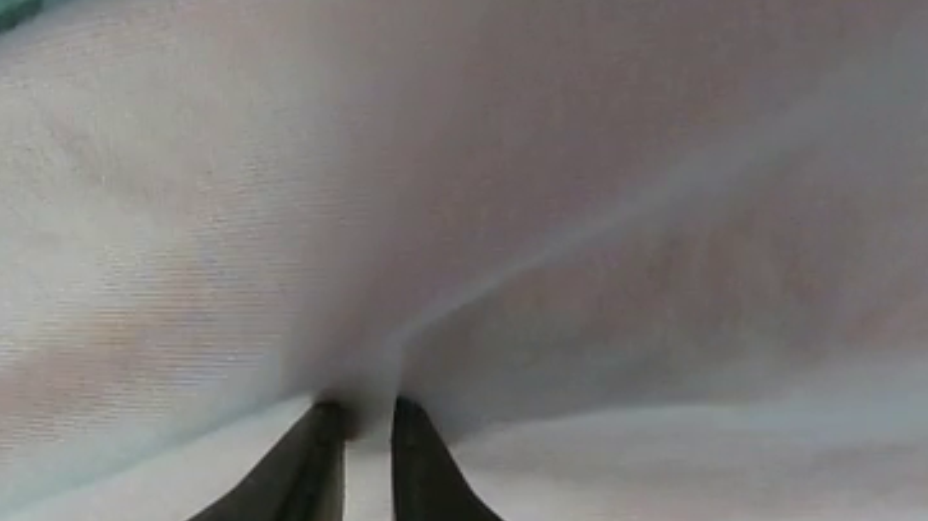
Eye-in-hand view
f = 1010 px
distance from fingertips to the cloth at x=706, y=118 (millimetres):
68
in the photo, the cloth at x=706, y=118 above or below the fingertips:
above
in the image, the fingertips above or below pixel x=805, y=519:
above
